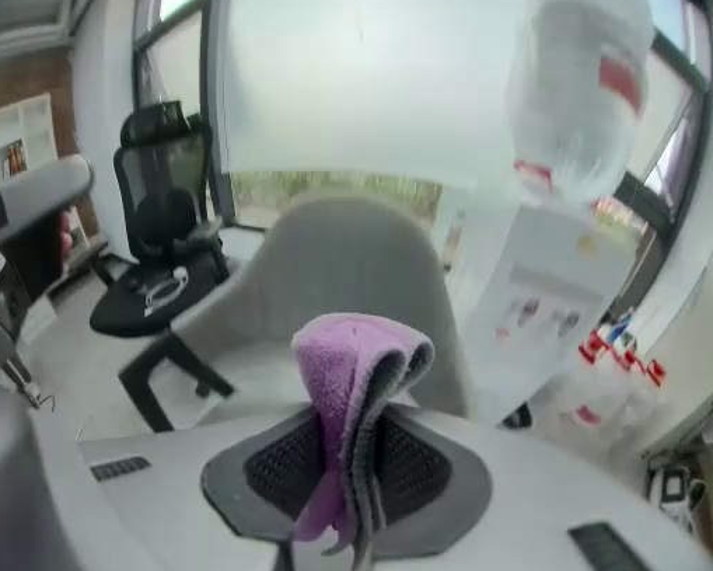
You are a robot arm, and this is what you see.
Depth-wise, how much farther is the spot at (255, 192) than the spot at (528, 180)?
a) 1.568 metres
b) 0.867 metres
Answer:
b) 0.867 metres
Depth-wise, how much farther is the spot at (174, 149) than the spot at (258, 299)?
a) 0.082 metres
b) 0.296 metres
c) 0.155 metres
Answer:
b) 0.296 metres
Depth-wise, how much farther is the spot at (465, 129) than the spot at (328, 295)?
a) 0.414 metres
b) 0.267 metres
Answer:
a) 0.414 metres
